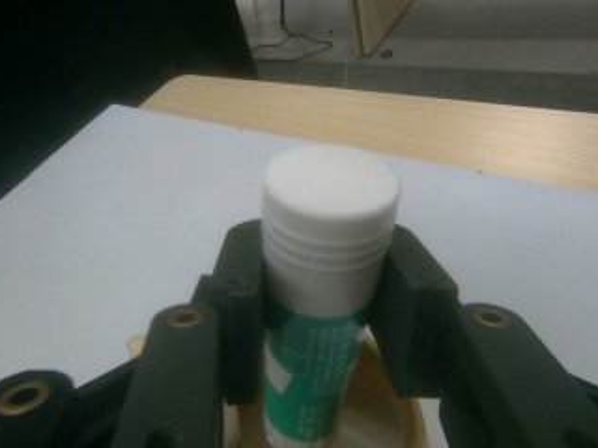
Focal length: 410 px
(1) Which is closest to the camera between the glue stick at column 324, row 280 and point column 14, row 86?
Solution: The glue stick at column 324, row 280
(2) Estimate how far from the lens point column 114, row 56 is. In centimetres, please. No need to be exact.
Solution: 96 cm
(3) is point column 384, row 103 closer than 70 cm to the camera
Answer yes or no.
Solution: Yes
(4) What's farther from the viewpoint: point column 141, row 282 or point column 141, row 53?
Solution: Point column 141, row 53
